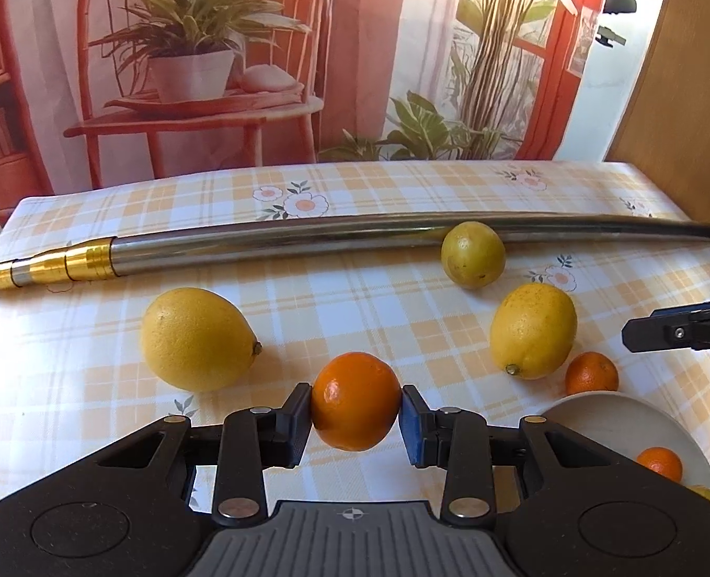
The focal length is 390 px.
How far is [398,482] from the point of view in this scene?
18.3 cm

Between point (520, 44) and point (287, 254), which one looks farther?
point (520, 44)

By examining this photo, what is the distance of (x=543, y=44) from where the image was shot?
55.3 centimetres

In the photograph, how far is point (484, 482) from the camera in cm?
6.7

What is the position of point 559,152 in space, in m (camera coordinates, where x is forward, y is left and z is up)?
(0.731, -0.441, 0.297)

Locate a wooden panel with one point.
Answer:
[700, 77]

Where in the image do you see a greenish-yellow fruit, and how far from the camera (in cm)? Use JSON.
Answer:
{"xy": [473, 255], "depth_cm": 25.7}

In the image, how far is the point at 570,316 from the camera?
20.9 cm

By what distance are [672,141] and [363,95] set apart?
0.56 meters

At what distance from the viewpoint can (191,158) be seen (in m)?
0.63

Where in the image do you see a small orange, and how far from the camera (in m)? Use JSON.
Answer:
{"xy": [591, 372], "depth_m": 0.208}

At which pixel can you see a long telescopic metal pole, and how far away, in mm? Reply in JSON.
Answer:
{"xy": [308, 239], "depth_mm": 274}

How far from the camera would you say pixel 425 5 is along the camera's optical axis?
1.645ft

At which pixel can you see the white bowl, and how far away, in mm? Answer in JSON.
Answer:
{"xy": [617, 417], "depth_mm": 195}

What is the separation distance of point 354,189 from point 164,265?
0.613ft

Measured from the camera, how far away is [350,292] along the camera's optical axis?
0.27 m

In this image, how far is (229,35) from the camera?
1.605ft

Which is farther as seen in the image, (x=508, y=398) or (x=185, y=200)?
(x=185, y=200)

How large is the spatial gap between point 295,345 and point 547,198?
0.33 meters

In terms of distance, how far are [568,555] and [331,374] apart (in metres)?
0.11

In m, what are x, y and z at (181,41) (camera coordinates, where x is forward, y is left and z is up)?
(0.475, 0.267, 0.386)

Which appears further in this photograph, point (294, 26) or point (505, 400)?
point (294, 26)
